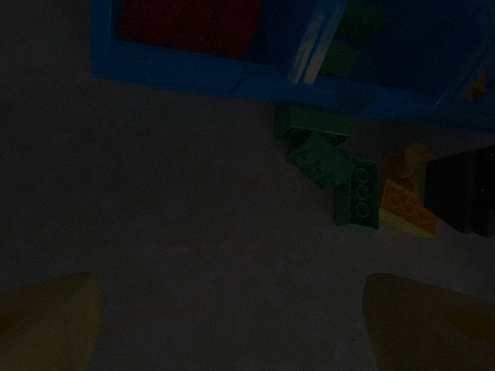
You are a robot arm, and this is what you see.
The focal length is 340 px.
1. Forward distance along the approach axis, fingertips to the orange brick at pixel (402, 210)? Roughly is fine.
Roughly 18cm
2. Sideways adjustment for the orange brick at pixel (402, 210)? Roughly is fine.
Right: 15cm
